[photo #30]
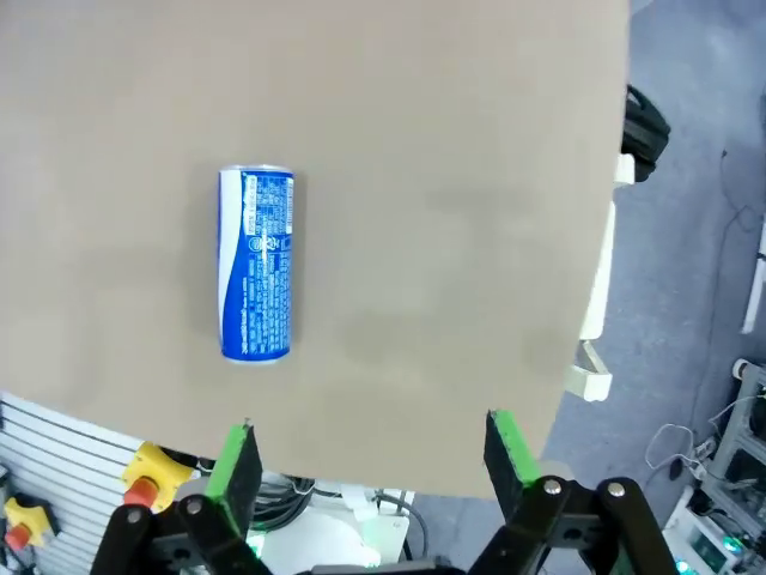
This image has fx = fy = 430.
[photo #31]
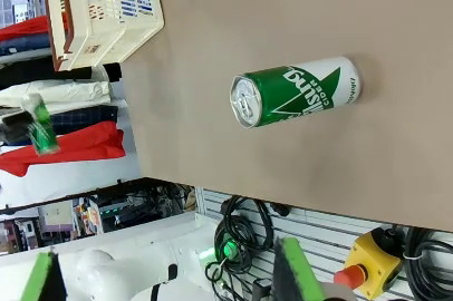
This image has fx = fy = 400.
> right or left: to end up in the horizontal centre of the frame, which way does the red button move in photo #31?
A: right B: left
B
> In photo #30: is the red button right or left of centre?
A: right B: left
B
